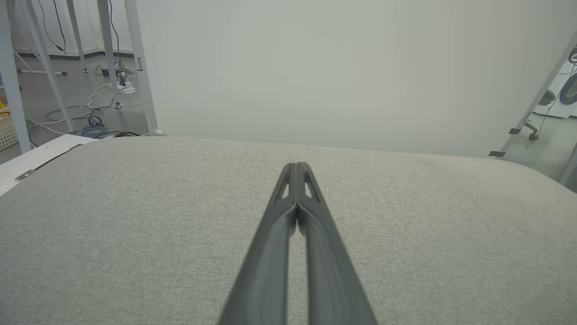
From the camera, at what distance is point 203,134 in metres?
0.702

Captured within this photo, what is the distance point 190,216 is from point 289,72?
0.471 m

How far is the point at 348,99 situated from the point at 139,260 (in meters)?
0.607

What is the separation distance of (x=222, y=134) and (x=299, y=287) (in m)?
0.576

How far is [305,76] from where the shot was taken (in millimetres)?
609

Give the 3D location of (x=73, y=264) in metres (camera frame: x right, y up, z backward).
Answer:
(-0.209, -0.107, -0.201)

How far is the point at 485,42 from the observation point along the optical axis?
56.7cm

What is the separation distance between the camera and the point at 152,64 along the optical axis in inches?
23.09

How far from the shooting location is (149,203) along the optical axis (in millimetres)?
274

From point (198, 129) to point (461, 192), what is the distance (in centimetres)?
68.1

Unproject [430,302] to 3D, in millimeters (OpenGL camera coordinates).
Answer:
(140, -145, -207)

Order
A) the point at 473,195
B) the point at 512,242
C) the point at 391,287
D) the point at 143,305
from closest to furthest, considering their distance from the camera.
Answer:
the point at 143,305, the point at 391,287, the point at 512,242, the point at 473,195

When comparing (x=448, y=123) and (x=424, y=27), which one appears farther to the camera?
(x=448, y=123)

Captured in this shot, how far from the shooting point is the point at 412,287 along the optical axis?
0.712ft

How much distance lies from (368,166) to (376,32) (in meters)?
0.372

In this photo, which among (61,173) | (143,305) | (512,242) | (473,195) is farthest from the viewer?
(473,195)

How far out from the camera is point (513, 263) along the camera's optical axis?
0.253 metres

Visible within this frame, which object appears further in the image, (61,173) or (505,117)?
(505,117)

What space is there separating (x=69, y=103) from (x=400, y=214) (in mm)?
1960

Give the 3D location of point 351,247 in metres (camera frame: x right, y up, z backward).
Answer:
(0.073, -0.106, -0.249)

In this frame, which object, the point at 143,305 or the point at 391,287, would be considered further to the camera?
the point at 391,287

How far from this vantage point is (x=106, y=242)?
22.4 cm

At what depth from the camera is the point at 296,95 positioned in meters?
0.639
